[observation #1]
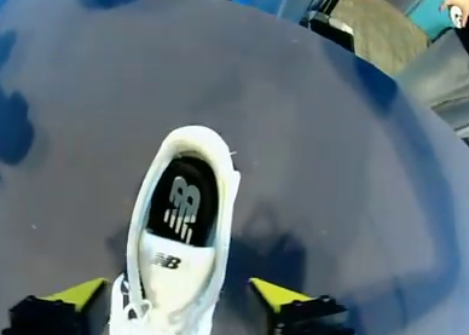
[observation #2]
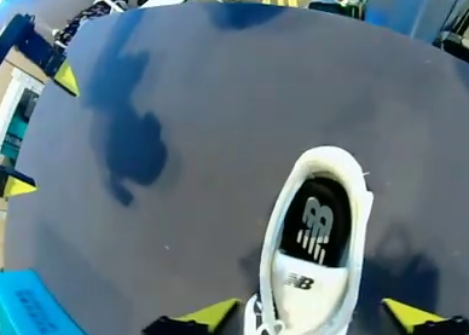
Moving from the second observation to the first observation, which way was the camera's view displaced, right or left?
Right
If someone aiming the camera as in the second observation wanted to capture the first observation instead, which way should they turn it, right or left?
Right
